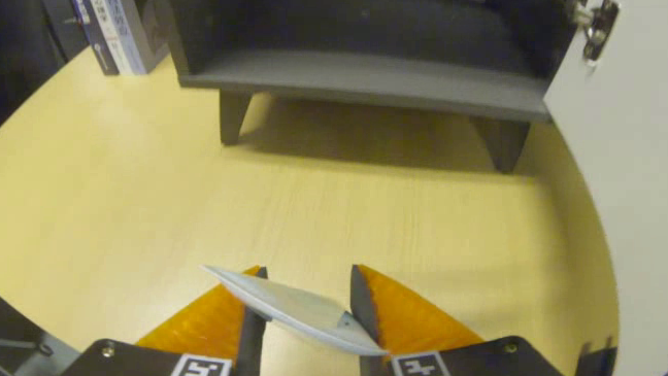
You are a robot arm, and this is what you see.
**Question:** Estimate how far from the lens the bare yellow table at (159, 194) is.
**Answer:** Depth: 340 millimeters.

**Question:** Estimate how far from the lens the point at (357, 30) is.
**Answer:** Depth: 335 millimeters.

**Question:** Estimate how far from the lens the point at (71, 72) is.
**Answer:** Depth: 503 millimeters.

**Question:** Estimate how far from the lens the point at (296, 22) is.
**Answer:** Depth: 343 millimeters.

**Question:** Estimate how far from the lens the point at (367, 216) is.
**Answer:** Depth: 324 millimeters.

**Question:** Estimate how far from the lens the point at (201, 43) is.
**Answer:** Depth: 269 millimeters.

